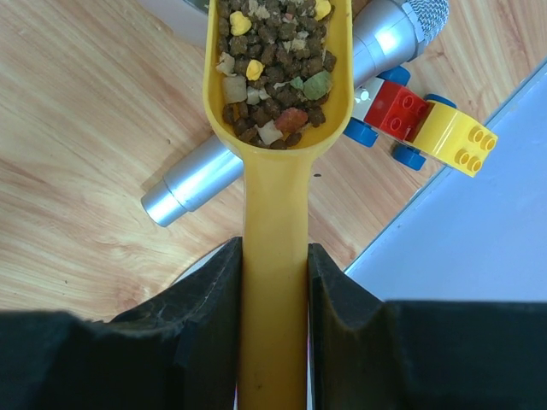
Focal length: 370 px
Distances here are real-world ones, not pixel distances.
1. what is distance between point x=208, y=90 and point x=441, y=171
32.8 centimeters.
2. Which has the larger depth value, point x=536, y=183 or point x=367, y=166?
Point x=536, y=183.
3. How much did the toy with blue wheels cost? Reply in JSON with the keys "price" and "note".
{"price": null, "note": "The photo doesn't show what the toy cost, so I can't tell."}
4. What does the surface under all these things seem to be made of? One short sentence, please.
It seems to be made of light-coloured wood.
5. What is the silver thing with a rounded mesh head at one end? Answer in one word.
Microphone
